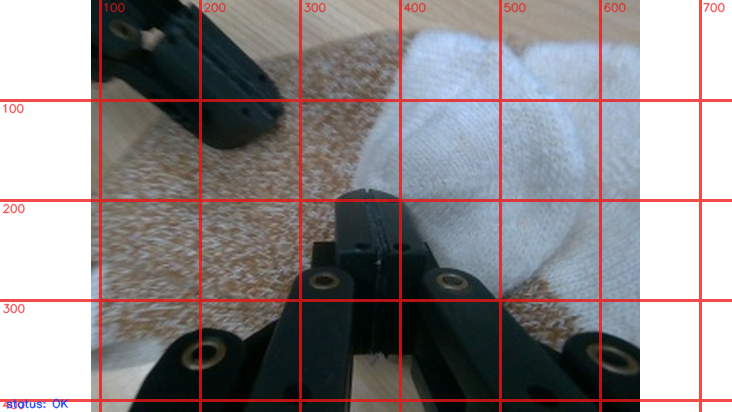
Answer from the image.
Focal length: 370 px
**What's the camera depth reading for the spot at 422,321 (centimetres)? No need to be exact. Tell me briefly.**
It's about 8 centimeters away.

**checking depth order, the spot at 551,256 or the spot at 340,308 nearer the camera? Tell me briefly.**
Looks like the spot at 340,308.

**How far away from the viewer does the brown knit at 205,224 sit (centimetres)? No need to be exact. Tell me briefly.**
That's 11 centimeters.

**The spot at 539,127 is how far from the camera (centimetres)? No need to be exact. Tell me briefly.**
11 centimeters.

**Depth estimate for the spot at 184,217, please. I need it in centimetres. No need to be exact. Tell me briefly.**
The depth is 11 centimeters.

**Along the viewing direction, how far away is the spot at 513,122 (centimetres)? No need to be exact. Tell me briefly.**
It's roughly 11 centimeters from the lens.

